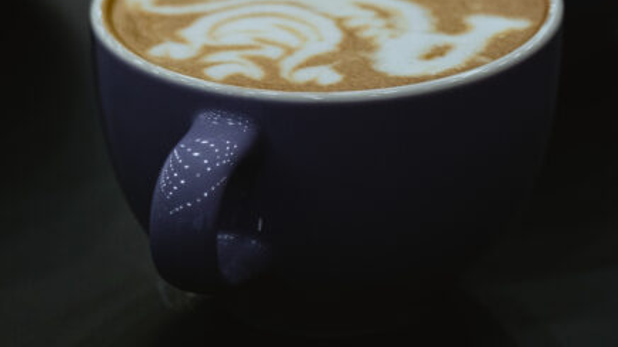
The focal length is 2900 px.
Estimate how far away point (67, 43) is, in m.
0.832
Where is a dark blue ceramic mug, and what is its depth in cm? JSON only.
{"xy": [322, 173], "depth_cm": 64.5}
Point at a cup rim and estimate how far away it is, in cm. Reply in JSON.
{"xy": [349, 94], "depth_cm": 64.1}
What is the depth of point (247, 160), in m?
0.642
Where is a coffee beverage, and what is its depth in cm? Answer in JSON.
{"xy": [325, 4], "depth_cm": 70.0}
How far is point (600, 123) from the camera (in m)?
0.793
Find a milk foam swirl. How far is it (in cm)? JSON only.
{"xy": [302, 23], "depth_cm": 68.9}
